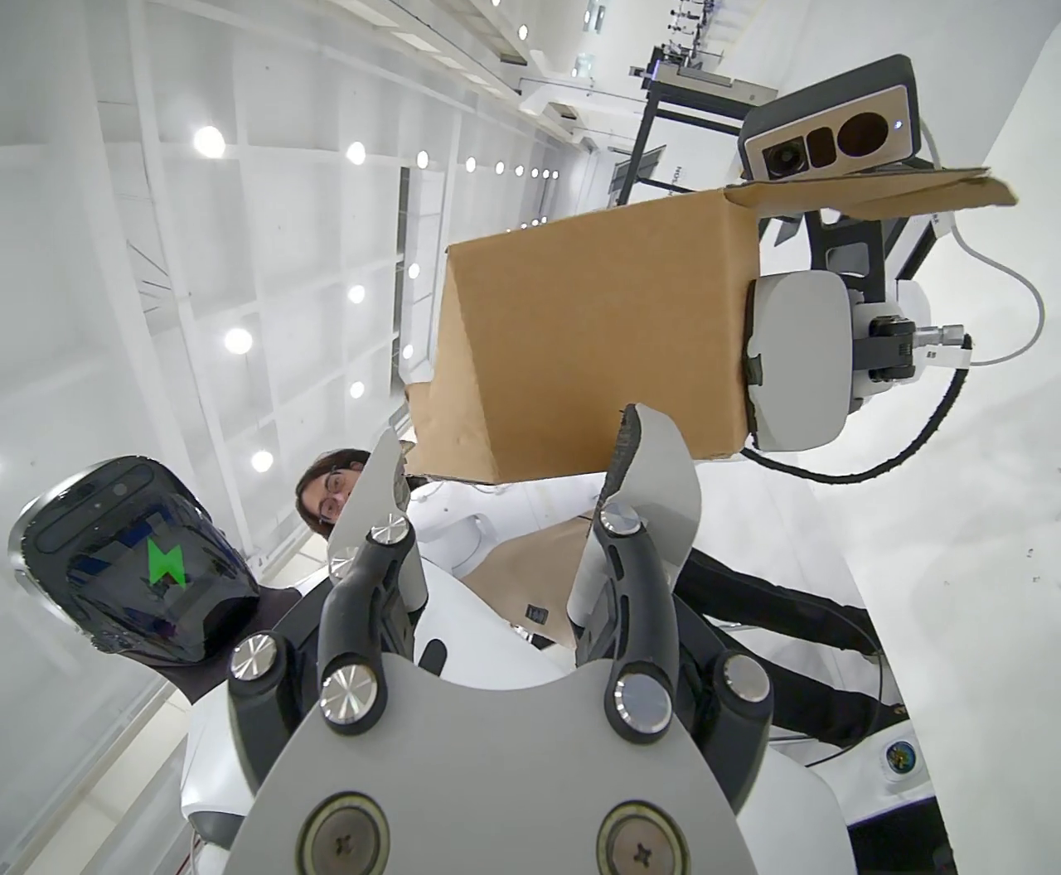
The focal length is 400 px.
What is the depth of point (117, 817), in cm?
277.9
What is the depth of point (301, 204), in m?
3.471
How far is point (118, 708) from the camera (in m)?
3.146
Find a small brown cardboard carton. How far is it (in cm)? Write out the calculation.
Location: (565, 323)
Edge pixels: (695, 193), (726, 456)
Apparent size = √((726 − 695)² + (456 − 193)²) = 265 px
Physical size ≈ 7.8 cm
Distance = focal length × physical size ÷ apparent size = 400 × 7.8 ÷ 265 = 11.8 cm
